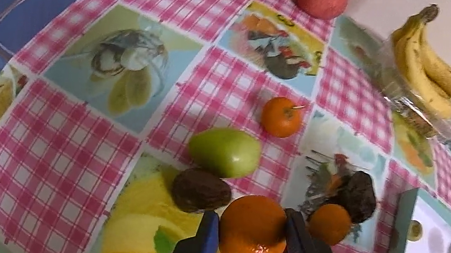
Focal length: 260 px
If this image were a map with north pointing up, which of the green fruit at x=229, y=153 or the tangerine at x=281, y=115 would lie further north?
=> the tangerine
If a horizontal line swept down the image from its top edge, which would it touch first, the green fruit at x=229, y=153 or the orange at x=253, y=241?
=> the green fruit
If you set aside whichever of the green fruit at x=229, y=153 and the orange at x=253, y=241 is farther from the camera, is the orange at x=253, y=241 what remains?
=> yes
